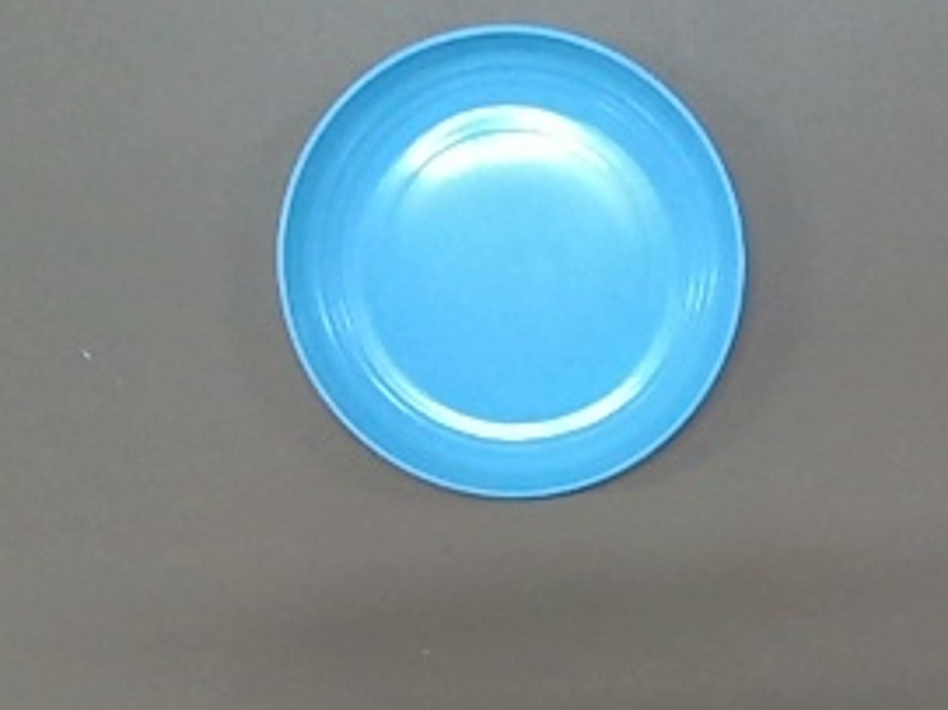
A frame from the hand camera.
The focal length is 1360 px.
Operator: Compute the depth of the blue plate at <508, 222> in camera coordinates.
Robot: about 58.6 cm
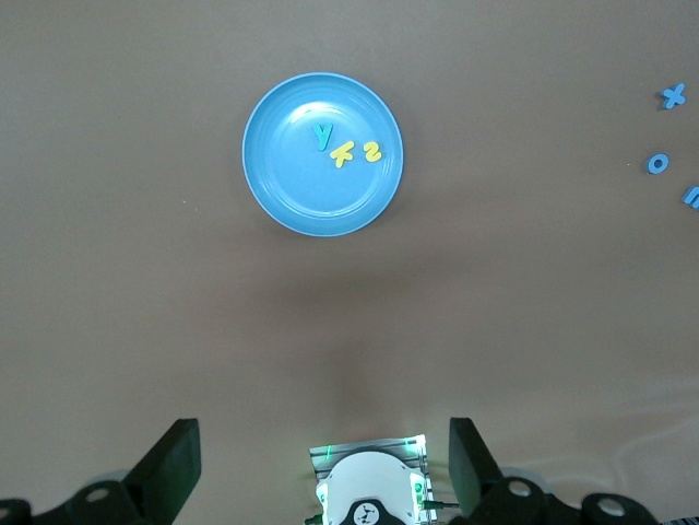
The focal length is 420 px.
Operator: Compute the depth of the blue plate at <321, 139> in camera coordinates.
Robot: about 52.5 cm
